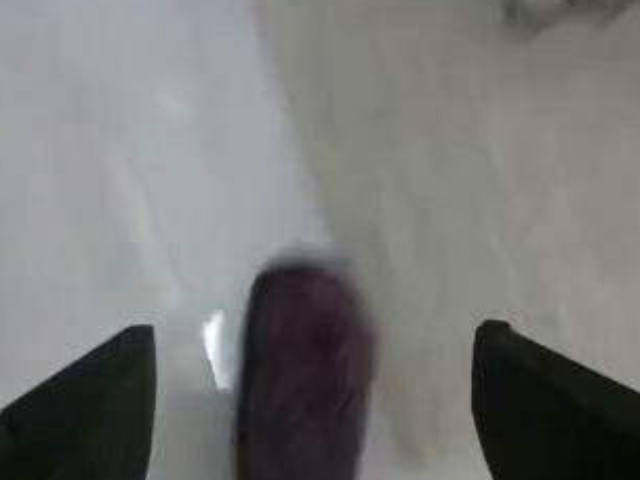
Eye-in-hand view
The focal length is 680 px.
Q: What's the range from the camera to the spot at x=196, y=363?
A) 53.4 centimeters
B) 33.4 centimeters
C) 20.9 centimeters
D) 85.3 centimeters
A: C)
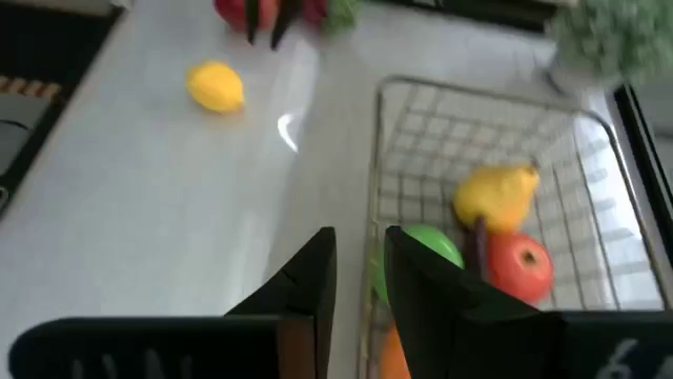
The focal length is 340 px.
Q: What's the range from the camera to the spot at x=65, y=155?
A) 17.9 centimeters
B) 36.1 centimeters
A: B)
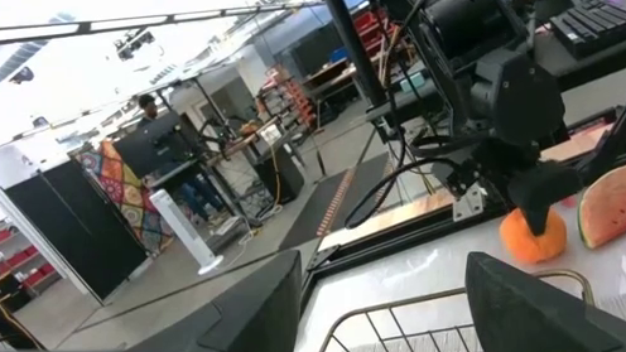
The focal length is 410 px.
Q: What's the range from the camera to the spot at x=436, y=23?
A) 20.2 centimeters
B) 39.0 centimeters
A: B)
